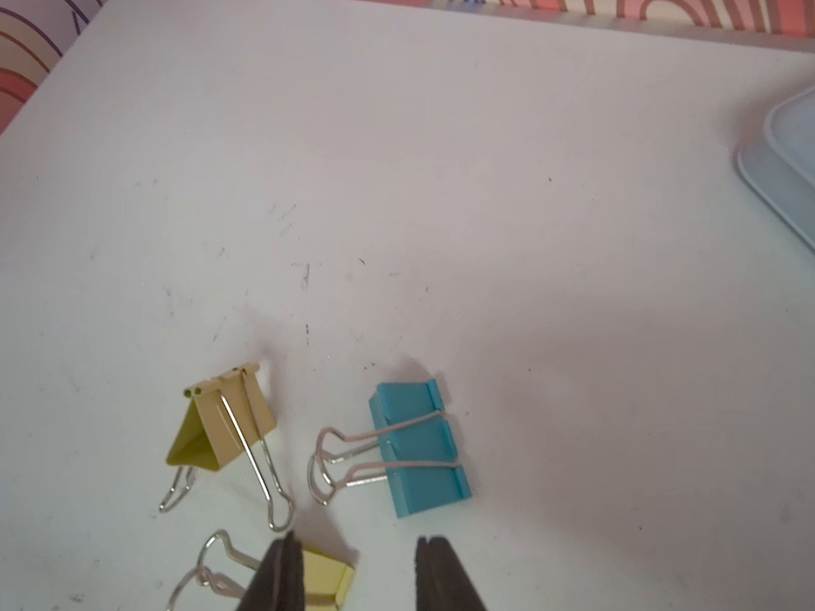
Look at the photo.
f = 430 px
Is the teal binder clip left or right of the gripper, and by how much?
The side offset from the fingertips to the teal binder clip works out to 2.0 centimeters to the right.

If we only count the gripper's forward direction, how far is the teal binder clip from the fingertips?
Counting only the direction the gripper points, the teal binder clip is ahead of the jaw tips by 7.7 centimeters.

